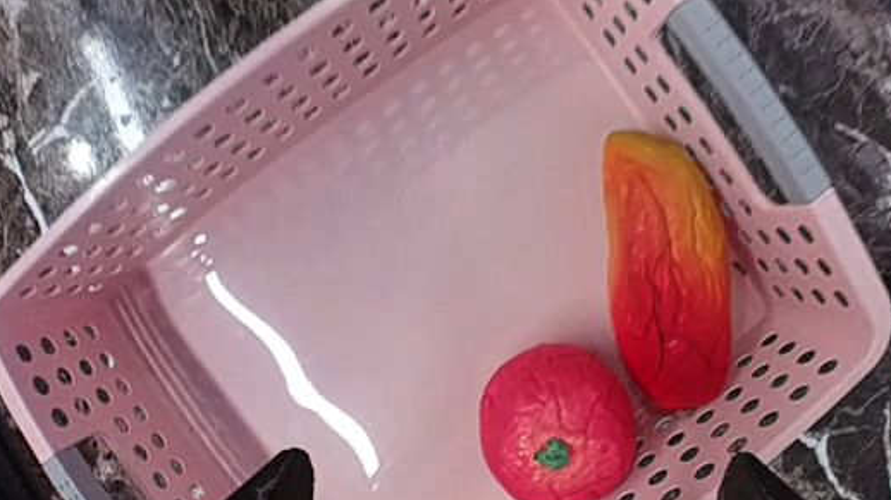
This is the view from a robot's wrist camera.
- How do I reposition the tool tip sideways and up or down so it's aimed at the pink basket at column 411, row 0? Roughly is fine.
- 38 mm to the left, 62 mm up.
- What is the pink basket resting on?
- A dark marbled surface
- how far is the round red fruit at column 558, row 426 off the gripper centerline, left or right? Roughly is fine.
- 14 mm to the right.
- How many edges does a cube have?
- A cube has 12 edges.
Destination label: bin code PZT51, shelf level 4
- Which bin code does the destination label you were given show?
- The bin code is PZT51.
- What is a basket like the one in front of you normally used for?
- Holding and carrying things
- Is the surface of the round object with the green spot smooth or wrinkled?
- Its surface is wrinkled.
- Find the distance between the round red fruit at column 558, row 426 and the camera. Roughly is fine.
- Roughly 191 mm.
